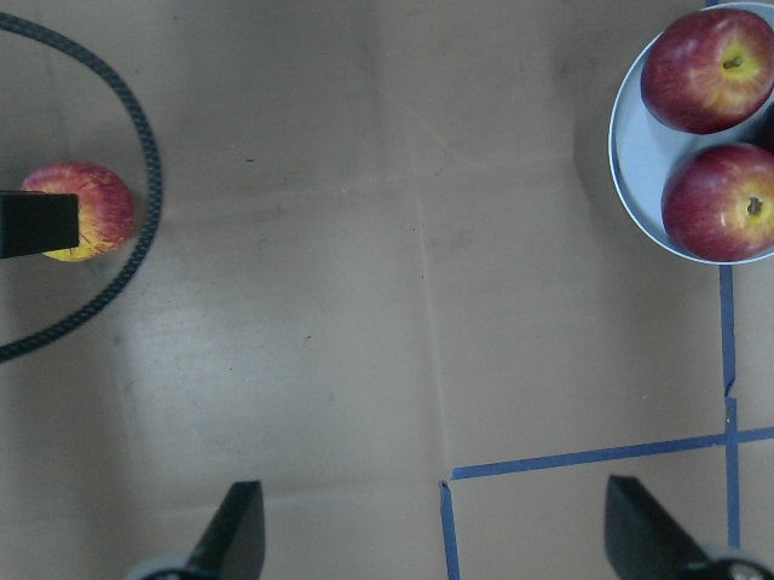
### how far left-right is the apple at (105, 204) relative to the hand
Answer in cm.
left 20

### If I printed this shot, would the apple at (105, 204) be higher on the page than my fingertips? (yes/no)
Yes.

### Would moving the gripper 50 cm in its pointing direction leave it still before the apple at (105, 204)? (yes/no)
No.

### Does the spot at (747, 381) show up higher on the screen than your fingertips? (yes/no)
Yes.

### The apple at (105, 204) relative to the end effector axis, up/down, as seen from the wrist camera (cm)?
up 10

